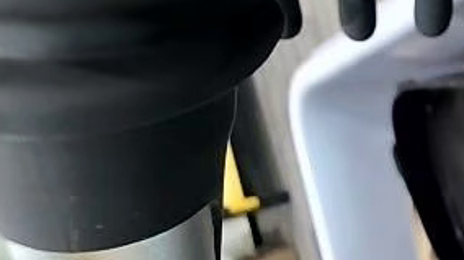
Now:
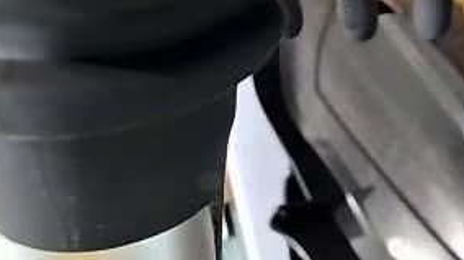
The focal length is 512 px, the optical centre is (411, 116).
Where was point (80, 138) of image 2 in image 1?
on the gripper
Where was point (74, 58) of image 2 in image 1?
on the gripper
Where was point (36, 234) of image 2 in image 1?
on the gripper
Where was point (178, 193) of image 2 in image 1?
on the gripper
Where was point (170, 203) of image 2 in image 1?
on the gripper
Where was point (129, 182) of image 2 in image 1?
on the gripper
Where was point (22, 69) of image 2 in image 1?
on the gripper
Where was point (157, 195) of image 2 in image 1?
on the gripper
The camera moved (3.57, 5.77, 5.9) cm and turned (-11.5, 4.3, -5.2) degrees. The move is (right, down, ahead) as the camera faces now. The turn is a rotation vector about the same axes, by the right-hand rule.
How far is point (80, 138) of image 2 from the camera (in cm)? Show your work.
In image 1: it moves with the camera, so can't triangulate
Depth ≈ 5.7 cm
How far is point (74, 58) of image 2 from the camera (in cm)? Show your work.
In image 1: it moves with the camera, so can't triangulate
Depth ≈ 5.2 cm
